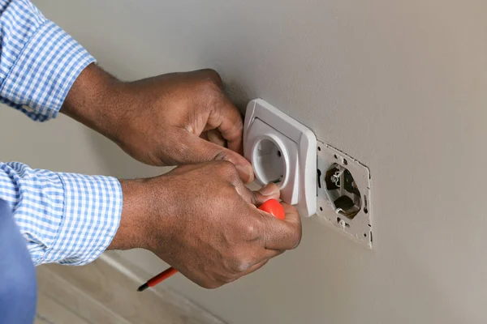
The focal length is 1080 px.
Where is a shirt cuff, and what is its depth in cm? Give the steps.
Pixel: (86, 219)
Edge pixels: (69, 264), (102, 176)
Size in the image = √((102 - 69)² + (264 - 176)²) = 94 px
True size ≈ 7.7 cm
Depth = focal length · true size / size in the image = 1080 · 7.7 / 94 = 88.5 cm
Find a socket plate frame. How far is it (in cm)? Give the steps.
Pixel: (326, 205)
Edge pixels: (328, 144), (362, 245)
Size in the image = √((362 - 328)² + (245 - 144)²) = 107 px
True size ≈ 9.2 cm
Depth = focal length · true size / size in the image = 1080 · 9.2 / 107 = 92.9 cm
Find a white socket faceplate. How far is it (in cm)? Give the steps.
Pixel: (282, 154)
Edge pixels: (252, 100), (314, 213)
Size in the image = √((314 - 252)² + (213 - 100)²) = 129 px
True size ≈ 11.5 cm
Depth = focal length · true size / size in the image = 1080 · 11.5 / 129 = 96.3 cm
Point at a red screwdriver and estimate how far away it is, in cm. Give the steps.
Pixel: (264, 207)
Edge pixels: (137, 290), (280, 204)
Size in the image = √((280 - 137)² + (290 - 204)²) = 167 px
True size ≈ 14.4 cm
Depth = focal length · true size / size in the image = 1080 · 14.4 / 167 = 93.1 cm
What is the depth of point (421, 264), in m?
0.901
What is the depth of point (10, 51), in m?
1.001
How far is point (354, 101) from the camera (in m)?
0.876
